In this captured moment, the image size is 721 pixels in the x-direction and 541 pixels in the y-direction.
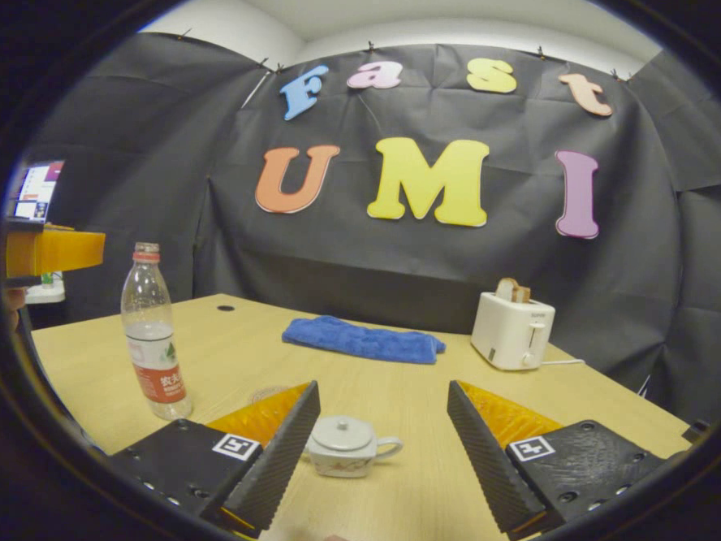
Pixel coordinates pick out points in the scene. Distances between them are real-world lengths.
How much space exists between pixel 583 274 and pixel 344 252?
742 millimetres

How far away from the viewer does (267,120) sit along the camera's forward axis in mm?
942

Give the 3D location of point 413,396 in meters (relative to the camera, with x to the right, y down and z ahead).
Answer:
(0.080, 0.232, 0.370)

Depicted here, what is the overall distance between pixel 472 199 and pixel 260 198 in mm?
726

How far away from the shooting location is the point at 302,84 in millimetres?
919

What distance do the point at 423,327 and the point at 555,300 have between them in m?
0.419

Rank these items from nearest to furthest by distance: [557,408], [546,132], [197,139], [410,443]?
[410,443] → [557,408] → [546,132] → [197,139]

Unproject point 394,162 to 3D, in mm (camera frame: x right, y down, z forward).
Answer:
(100, -392, 761)

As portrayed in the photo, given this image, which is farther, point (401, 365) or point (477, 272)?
point (477, 272)

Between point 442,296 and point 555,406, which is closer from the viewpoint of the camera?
point 555,406

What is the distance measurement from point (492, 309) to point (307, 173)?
0.770 m

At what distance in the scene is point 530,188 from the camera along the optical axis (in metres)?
0.603

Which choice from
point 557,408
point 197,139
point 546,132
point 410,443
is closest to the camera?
point 410,443

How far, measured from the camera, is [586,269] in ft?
1.820

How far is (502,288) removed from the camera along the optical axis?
0.592m

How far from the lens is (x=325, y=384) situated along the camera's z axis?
1.275 ft

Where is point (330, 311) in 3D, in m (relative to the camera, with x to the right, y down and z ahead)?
(-0.099, 0.148, 0.819)

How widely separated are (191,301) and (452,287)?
0.813 metres

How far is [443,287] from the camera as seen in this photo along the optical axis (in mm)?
707

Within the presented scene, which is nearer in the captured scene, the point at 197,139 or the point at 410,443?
the point at 410,443

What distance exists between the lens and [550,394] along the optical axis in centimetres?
33.8

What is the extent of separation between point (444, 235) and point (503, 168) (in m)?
0.302

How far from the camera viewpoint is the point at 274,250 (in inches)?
33.31
